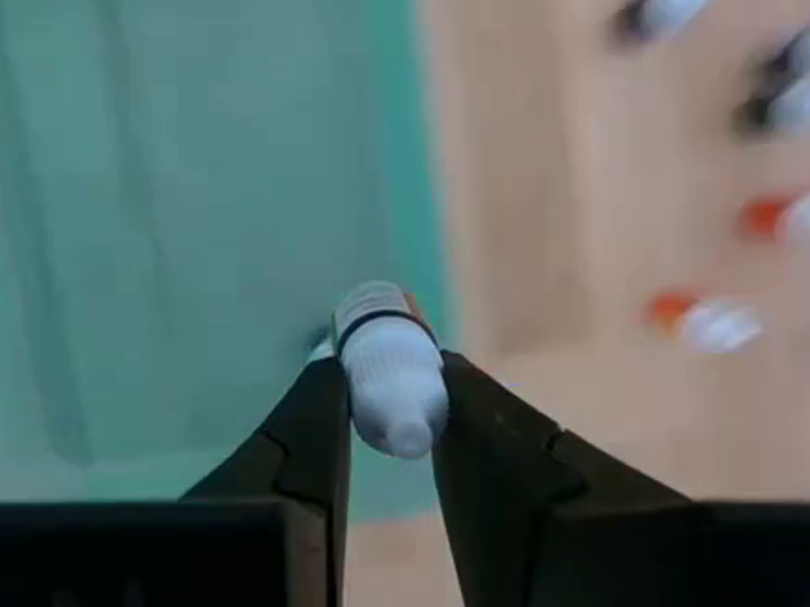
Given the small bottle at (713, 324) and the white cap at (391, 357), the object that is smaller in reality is the white cap.
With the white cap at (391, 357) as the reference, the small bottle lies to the right in the picture.
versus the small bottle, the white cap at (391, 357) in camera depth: closer
